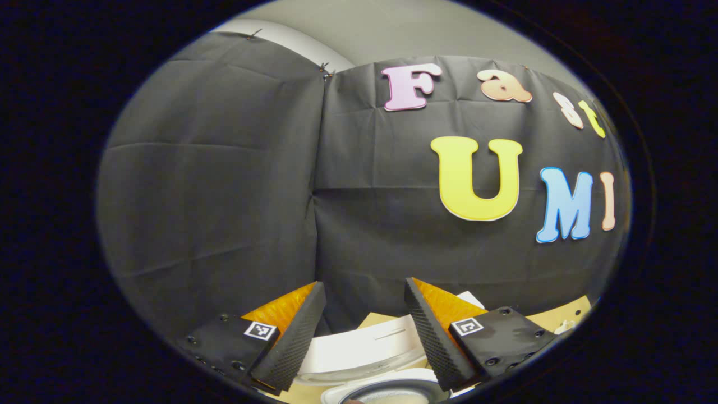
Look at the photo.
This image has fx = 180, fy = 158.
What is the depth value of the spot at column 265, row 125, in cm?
about 59.4 centimeters
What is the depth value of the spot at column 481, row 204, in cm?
about 50.5 centimeters
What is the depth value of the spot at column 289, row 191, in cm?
about 72.8 centimeters
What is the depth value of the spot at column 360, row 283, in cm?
about 73.0 centimeters
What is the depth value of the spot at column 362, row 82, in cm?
about 77.0 centimeters
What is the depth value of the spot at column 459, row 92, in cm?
about 52.3 centimeters
